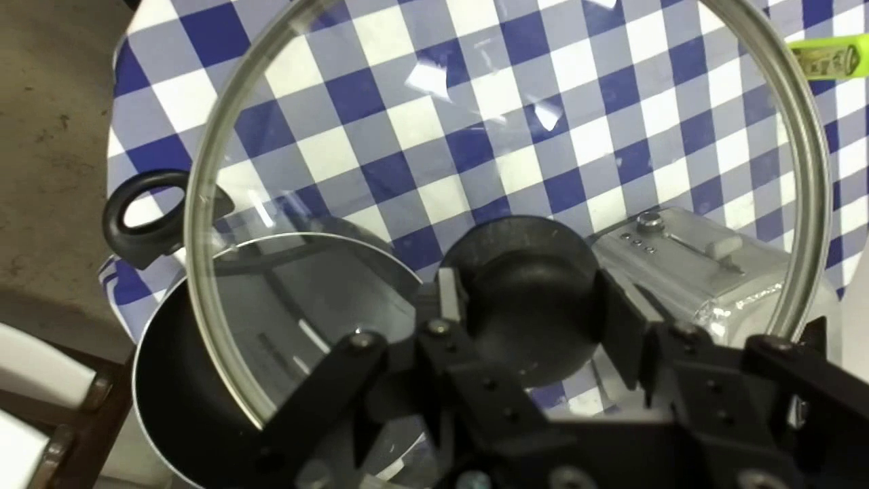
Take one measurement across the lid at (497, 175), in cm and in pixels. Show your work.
Real size ≈ 24.3 cm
Endpoints: (185, 228), (817, 121)
Size in pixels = sqrt((817 - 185)^2 + (228 - 121)^2) = 641 px
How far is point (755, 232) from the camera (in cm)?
61.8
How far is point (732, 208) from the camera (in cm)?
59.8
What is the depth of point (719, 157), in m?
0.57
